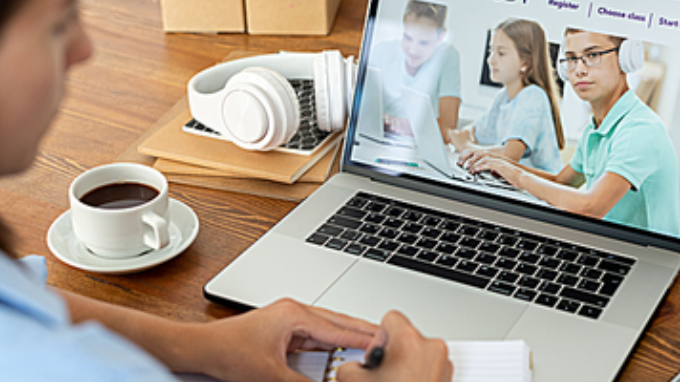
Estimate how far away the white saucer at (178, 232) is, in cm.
80.2
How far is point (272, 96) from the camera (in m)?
0.944
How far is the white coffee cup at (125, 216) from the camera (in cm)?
79.1
